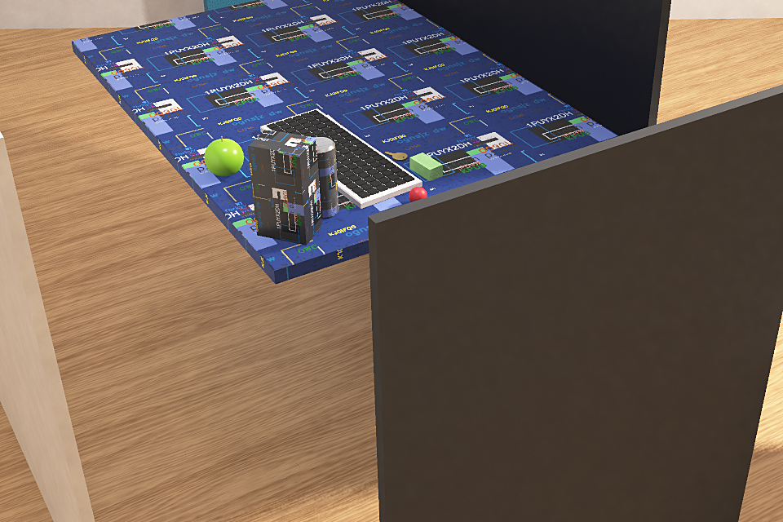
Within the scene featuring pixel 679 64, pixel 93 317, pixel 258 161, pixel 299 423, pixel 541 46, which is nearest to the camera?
pixel 258 161

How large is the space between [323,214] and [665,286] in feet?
1.898

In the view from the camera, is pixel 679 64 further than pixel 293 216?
Yes

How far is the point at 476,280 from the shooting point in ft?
5.003

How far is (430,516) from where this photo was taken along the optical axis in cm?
172.3

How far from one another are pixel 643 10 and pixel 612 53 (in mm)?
130

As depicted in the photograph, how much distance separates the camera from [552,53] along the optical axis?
7.471 ft

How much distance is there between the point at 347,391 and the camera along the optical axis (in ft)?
8.770

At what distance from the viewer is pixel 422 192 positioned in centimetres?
195.2

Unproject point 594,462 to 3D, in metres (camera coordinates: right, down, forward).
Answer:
(0.334, 0.332, 1.877)

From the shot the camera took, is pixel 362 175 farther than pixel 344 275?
No

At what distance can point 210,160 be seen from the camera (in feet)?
6.672

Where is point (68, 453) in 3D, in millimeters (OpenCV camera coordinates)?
(-503, 299, 1770)

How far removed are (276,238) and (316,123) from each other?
1.277ft

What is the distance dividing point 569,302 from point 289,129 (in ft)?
2.520

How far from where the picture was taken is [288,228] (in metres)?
1.867

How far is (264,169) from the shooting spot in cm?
181.9
